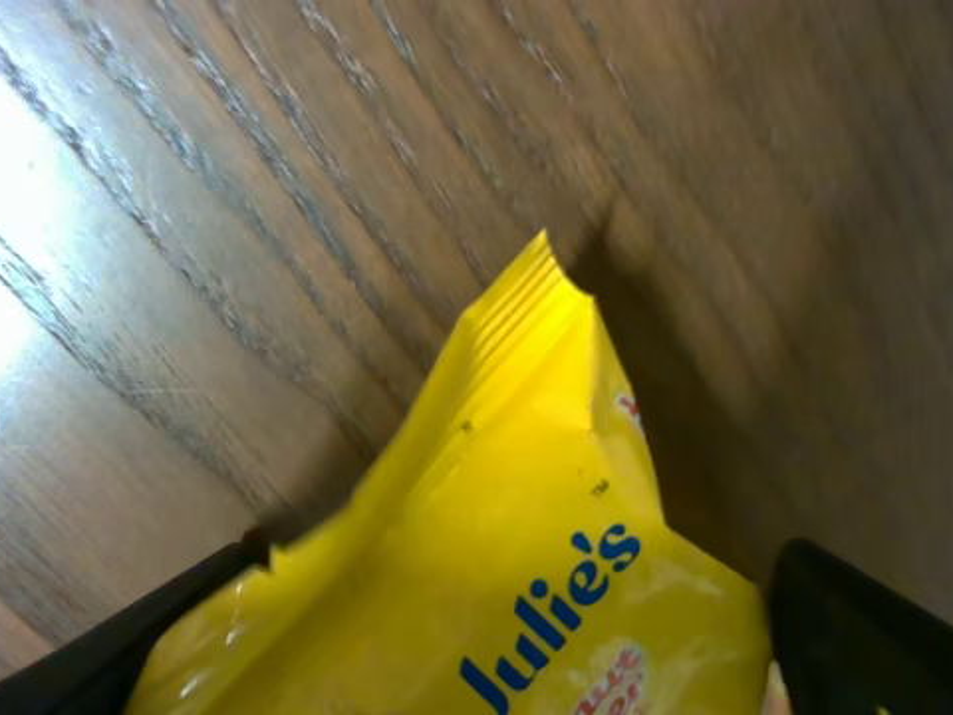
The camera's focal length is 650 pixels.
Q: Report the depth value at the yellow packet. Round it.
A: 3 in
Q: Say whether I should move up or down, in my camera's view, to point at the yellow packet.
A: up
